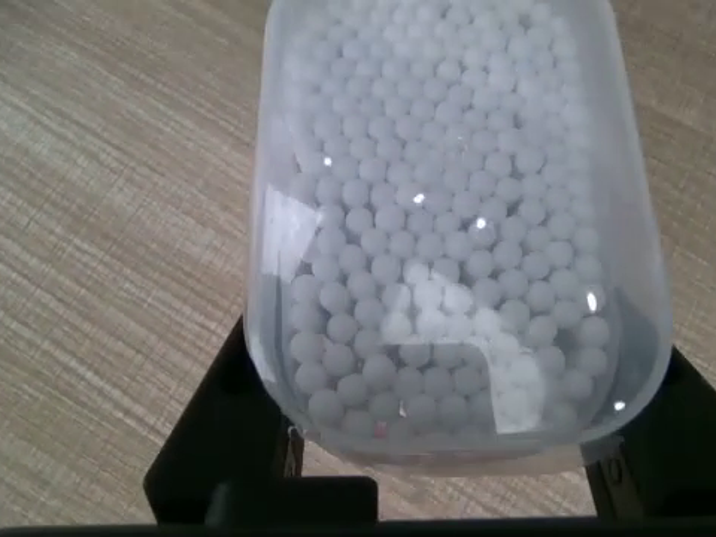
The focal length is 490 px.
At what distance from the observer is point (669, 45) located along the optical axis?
0.190 m

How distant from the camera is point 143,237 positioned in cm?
18.5

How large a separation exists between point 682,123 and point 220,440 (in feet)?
0.658

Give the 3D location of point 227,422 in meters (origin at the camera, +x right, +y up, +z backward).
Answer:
(-0.021, -0.024, -0.079)

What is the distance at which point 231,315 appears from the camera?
0.579ft

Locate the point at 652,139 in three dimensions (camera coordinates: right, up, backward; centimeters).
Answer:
(11.4, 5.0, -18.2)

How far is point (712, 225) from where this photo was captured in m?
0.173

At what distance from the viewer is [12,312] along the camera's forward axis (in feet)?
0.597

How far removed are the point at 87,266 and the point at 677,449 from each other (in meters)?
0.188

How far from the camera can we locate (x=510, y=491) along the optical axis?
6.20 inches

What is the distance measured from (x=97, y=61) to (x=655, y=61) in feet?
0.739

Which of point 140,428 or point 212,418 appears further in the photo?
point 140,428

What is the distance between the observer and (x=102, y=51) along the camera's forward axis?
203mm

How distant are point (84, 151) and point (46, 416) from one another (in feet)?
0.324

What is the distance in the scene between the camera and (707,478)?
0.216ft

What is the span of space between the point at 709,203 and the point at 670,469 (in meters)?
0.148

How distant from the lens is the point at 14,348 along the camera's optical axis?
17.9cm

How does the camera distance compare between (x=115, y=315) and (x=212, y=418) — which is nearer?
(x=212, y=418)

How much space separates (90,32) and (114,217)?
82 millimetres

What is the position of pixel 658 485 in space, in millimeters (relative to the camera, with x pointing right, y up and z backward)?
(42, -31, -66)

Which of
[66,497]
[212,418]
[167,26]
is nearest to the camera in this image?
[212,418]

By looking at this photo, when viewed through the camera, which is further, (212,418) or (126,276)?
(126,276)

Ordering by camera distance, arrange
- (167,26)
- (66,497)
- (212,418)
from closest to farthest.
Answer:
(212,418), (66,497), (167,26)
